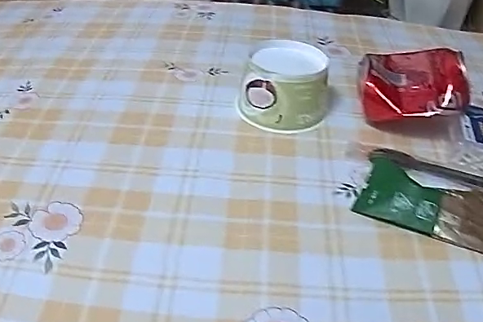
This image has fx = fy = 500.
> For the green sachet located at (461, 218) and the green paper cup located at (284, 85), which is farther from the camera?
the green paper cup
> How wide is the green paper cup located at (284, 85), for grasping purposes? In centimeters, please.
~7.4 cm
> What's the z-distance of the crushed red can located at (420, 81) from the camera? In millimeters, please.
~443 mm
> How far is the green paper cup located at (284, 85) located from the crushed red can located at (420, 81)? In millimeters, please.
~130 mm
